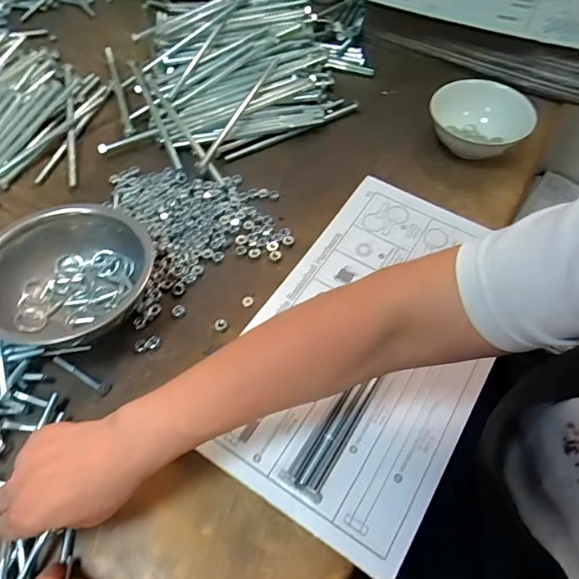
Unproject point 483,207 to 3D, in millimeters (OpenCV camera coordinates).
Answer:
(261, -111, 616)

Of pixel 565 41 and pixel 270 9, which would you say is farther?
pixel 270 9

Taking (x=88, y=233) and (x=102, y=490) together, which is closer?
(x=102, y=490)

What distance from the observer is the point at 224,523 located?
1.295 ft

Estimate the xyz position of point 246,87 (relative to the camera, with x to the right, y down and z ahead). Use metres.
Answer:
(-0.066, -0.308, 0.698)

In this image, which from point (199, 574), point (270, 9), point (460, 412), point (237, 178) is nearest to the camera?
point (199, 574)

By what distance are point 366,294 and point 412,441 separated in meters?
0.177

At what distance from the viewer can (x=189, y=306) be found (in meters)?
0.513

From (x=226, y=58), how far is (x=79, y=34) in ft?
1.087

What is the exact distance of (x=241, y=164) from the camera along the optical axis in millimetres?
639

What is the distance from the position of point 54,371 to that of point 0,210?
265mm

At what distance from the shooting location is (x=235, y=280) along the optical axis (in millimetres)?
536

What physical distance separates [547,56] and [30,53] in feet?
2.636

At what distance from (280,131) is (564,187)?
2.599 feet

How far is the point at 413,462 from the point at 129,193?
1.540 ft

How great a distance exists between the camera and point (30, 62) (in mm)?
719

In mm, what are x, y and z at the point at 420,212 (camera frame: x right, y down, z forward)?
(160, -94, 558)

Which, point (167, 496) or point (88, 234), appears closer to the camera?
point (167, 496)

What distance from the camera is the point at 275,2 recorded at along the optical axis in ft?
2.575

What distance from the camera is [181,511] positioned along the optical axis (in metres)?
0.398

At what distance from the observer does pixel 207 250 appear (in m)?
0.557

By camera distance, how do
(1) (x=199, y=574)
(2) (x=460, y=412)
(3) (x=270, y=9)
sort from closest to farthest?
(1) (x=199, y=574), (2) (x=460, y=412), (3) (x=270, y=9)

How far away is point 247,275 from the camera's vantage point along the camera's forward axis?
54.1cm
